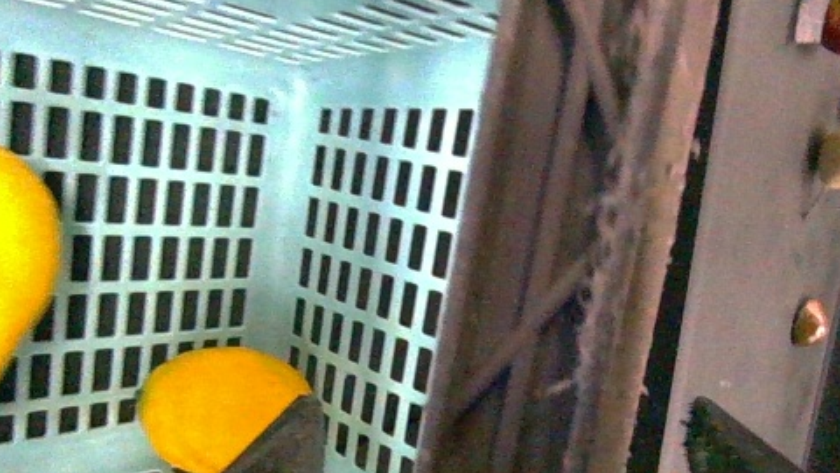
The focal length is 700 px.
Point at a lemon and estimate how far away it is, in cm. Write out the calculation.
Position in the image: (209, 402)
Edges: (156, 449), (261, 354)
Size in pixels = sqrt((261 - 156)^2 + (449 - 354)^2) = 142 px
Physical size: about 6.4 cm
Depth = focal length * physical size / size in pixels = 700 * 6.4 / 142 = 31.5 cm
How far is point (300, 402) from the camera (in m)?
0.098
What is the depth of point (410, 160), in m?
0.322
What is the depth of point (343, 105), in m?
0.348
